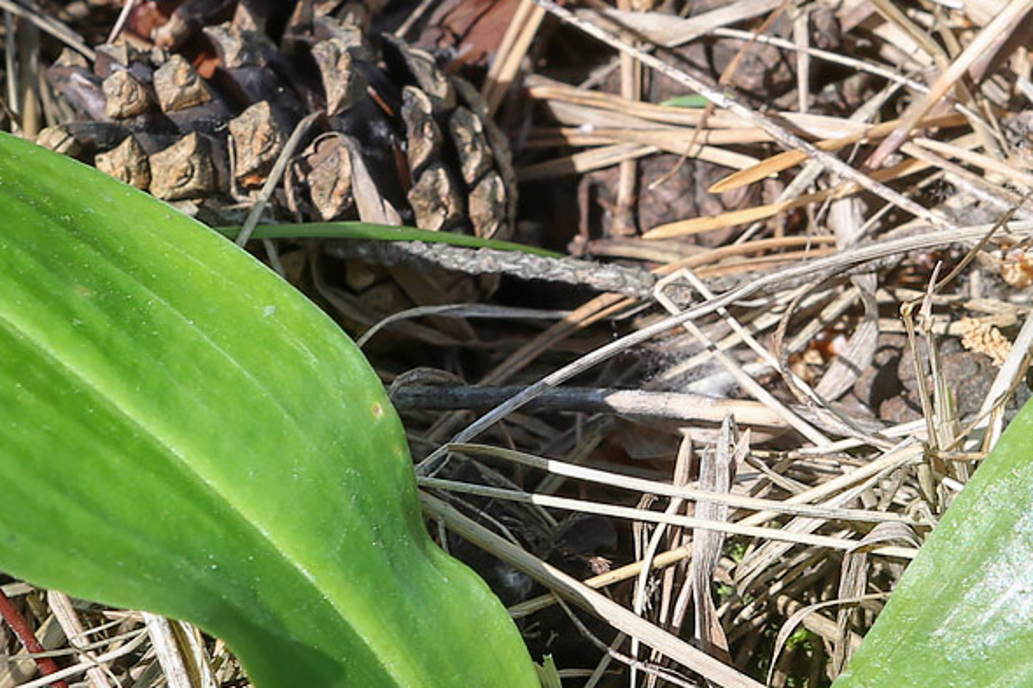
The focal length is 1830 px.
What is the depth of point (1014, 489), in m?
0.149
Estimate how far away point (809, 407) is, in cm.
18.0
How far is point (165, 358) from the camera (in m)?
0.140
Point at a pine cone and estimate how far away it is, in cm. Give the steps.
Pixel: (263, 109)
Endpoints: (62, 98), (508, 161)
Apparent span = sqrt((508 - 62)**2 + (161 - 98)**2) = 450 px
Real span ~ 4.5 cm
Depth = focal length * real span / apparent span = 1830 * 4.5 / 450 = 18.3 cm
